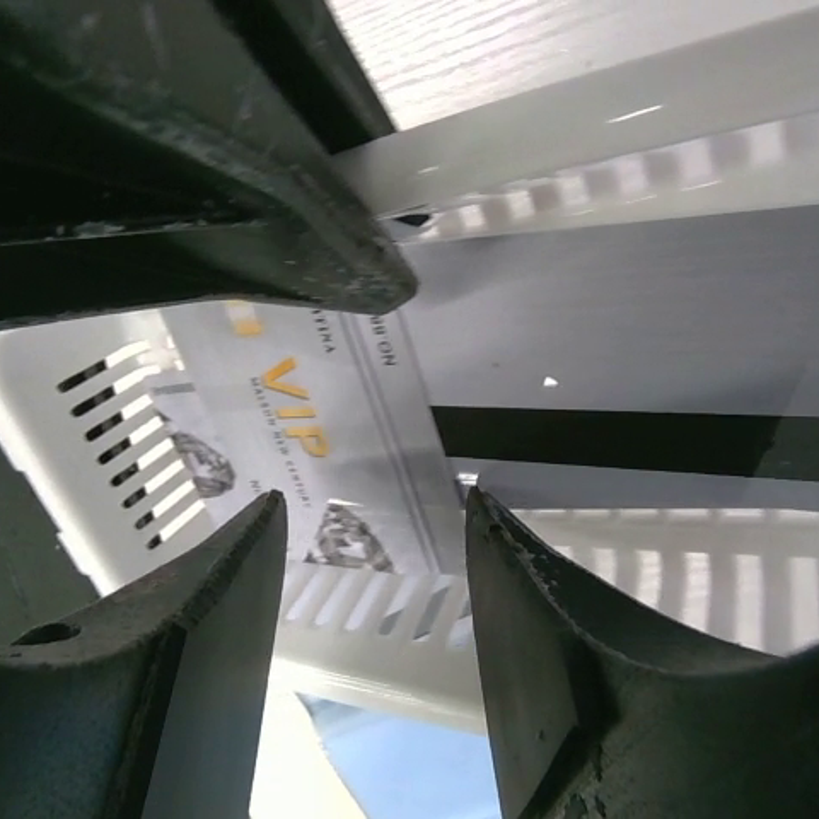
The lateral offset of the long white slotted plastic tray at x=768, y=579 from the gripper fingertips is 0.075 meters to the right.
